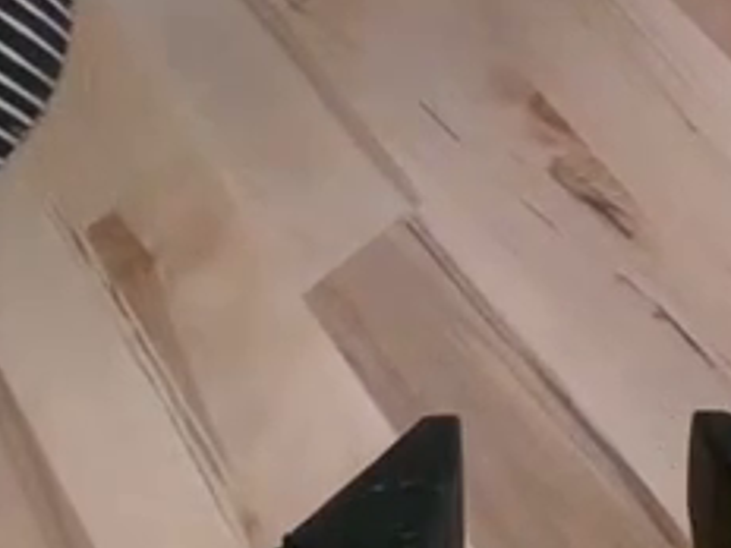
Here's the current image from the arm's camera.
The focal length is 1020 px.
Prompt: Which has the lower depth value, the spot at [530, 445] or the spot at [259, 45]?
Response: The spot at [530, 445].

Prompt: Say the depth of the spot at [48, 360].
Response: Approx. 0.317 m.

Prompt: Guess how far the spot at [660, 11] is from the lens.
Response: Approx. 0.279 m.

